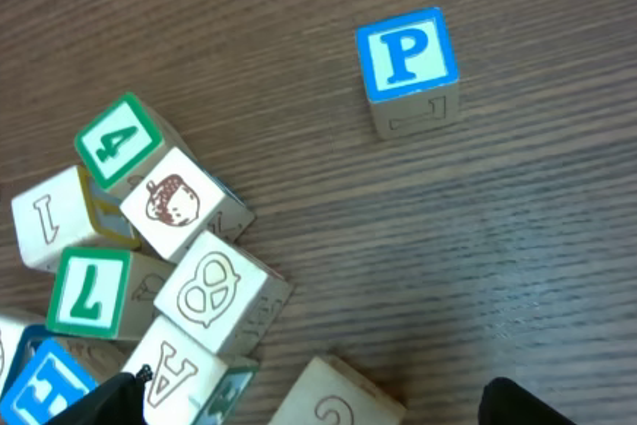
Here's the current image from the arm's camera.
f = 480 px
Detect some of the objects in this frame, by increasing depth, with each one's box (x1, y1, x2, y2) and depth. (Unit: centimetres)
- wooden alphabet block: [155, 231, 294, 355]; 15.1 cm
- wooden alphabet block: [356, 7, 459, 139]; 15.7 cm
- wooden alphabet block: [47, 247, 174, 340]; 16.0 cm
- wooden alphabet block: [121, 149, 254, 263]; 16.4 cm
- wooden alphabet block: [12, 166, 140, 272]; 17.3 cm
- wooden alphabet block: [76, 92, 191, 199]; 17.6 cm

